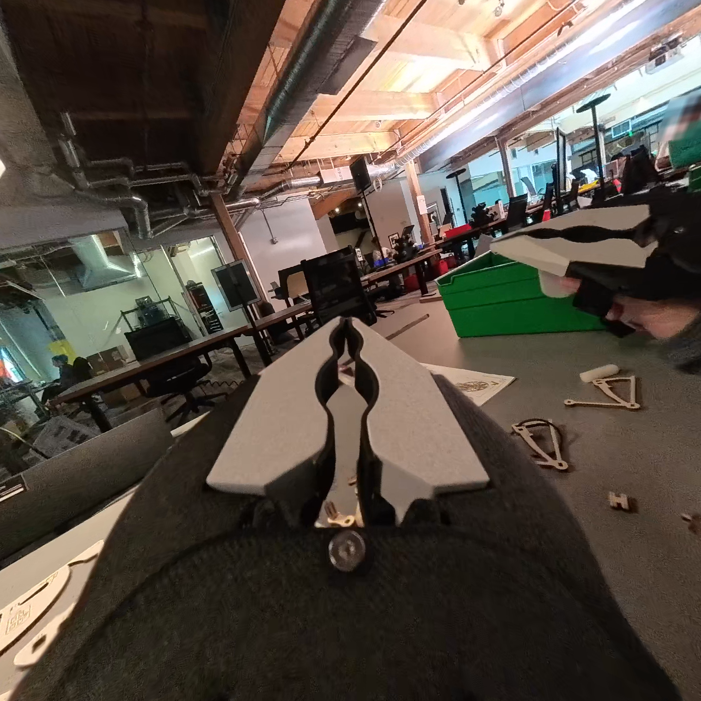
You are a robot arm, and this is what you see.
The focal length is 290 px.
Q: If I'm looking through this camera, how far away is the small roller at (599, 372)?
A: 26 cm
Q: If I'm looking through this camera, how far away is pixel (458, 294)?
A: 44 cm
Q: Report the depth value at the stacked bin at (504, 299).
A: 40 cm
